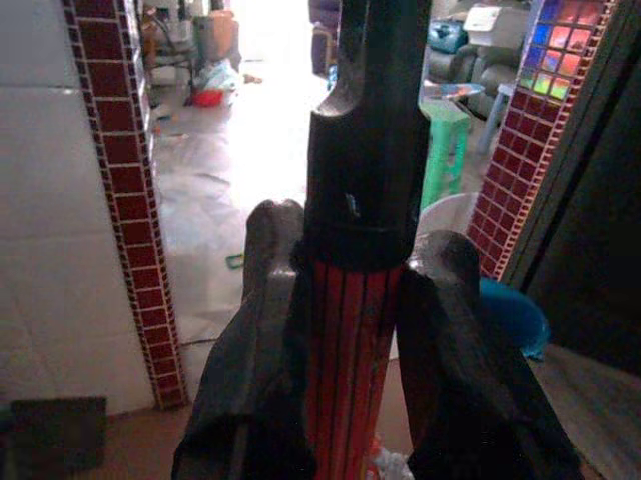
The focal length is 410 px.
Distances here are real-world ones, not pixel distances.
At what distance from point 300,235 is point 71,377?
2.966 ft

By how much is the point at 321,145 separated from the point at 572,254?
1148 millimetres

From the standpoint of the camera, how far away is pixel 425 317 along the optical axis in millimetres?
73

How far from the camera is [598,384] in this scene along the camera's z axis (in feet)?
3.448

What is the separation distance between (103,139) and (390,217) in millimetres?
616

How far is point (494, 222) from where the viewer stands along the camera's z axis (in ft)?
3.638

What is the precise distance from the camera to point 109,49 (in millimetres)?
528

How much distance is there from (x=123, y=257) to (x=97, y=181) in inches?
5.59

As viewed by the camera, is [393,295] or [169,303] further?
[169,303]

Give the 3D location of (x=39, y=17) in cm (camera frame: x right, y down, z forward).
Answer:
(-34.5, -26.7, 49.2)

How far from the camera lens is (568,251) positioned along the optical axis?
1031mm

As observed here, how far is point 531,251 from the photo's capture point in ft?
3.537

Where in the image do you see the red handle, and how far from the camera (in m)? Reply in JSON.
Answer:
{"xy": [351, 351], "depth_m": 0.090}

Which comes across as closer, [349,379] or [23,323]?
[349,379]

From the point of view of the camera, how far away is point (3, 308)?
671 mm

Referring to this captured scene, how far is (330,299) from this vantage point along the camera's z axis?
84 mm

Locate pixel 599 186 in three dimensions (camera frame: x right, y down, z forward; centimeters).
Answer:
(63.5, -11.8, 93.7)
